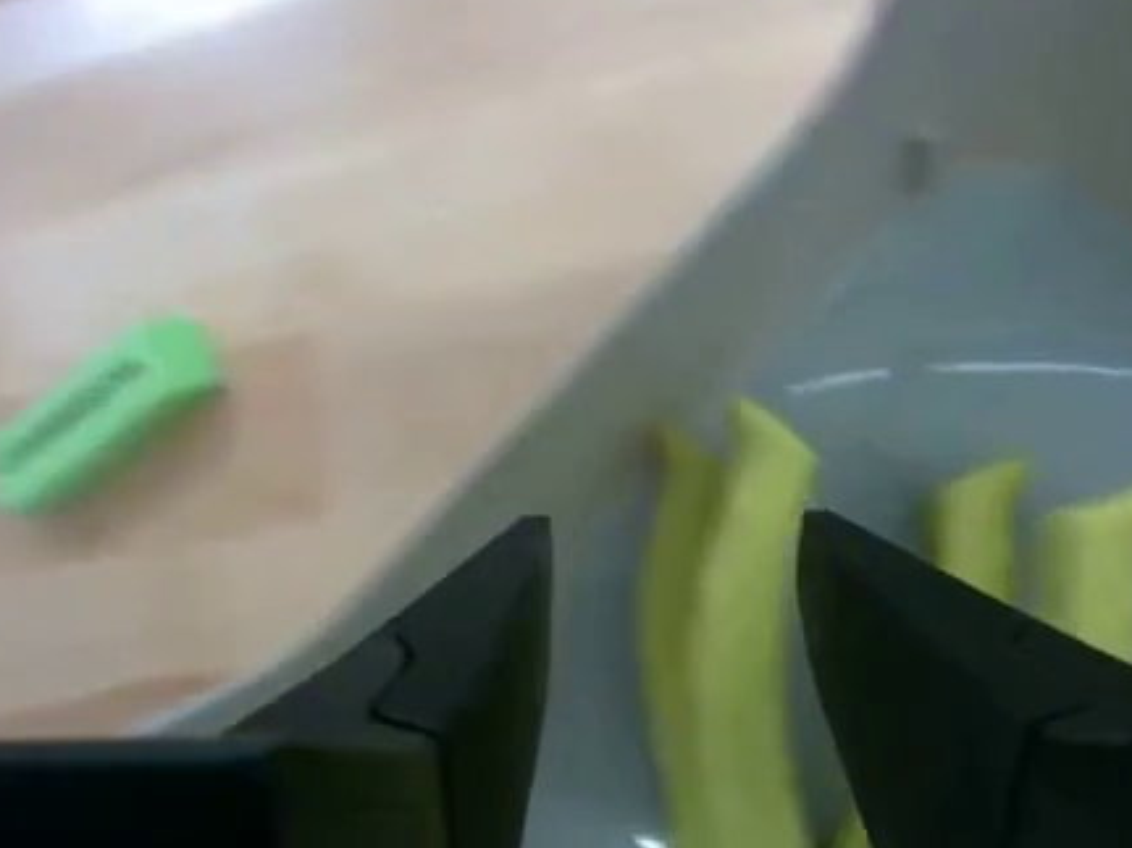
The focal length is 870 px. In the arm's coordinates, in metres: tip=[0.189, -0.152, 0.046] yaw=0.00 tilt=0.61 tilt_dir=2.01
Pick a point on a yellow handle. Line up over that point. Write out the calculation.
Yellow handle: pixel (734, 615)
Going straight down, the gripper lands at: (723, 567)
Error right in the picture ≈ 0.001 m
Error up in the picture ≈ -0.007 m
Picture right, in the arm's axes = (cos(yaw), sin(yaw)) = (cos(0.00), sin(0.00)) = (1.000, 0.000)
Picture up, in the arm's axes = (-sin(yaw), cos(yaw)) = (0.000, 1.000)
Move = error right × picture right + error up × picture up = 0.001 × (1.000, 0.000) + (-0.007) × (0.000, 1.000) = (0.001, -0.007) m
Goal = tip + move = (0.189, -0.152) + (0.001, -0.007) = (0.190, -0.159) m
Length of the move = √(0.001² + (-0.007)²) = 0.007 m
Lined up to begin with (within 0.02 m)? 0.007 < 0.02, so yes
